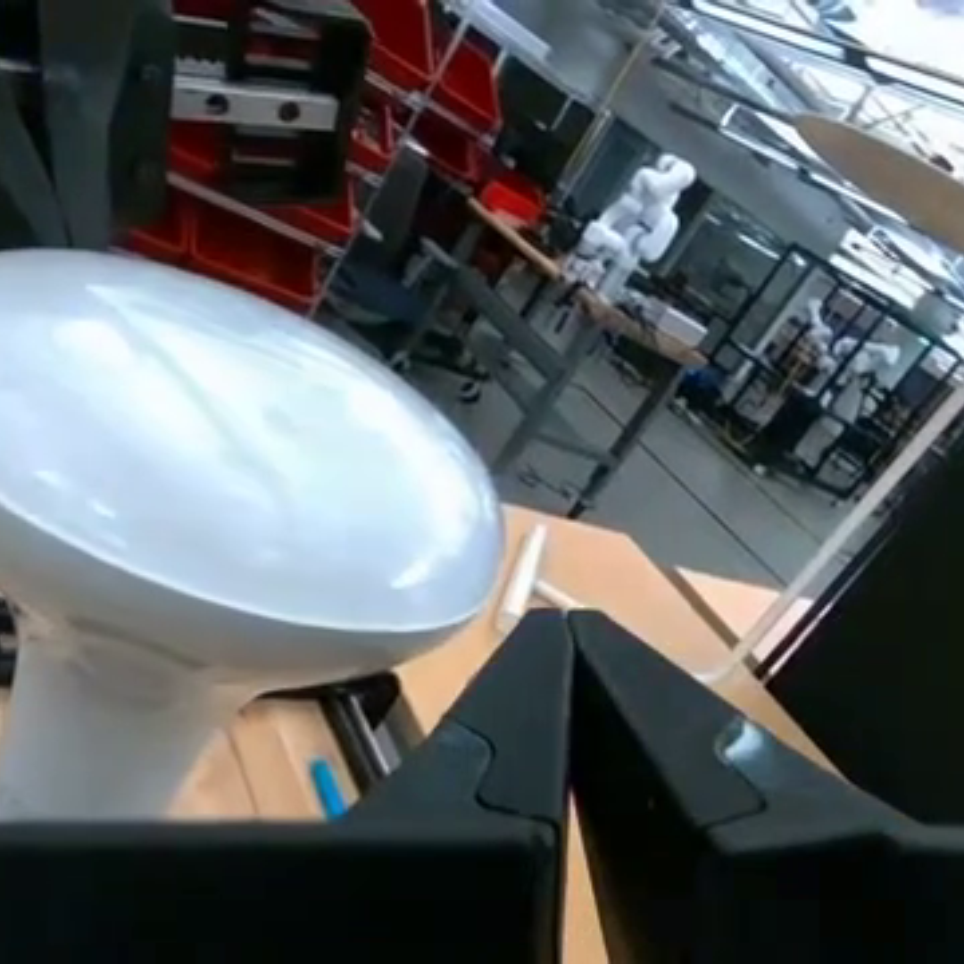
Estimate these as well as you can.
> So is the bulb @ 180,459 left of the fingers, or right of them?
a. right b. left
b
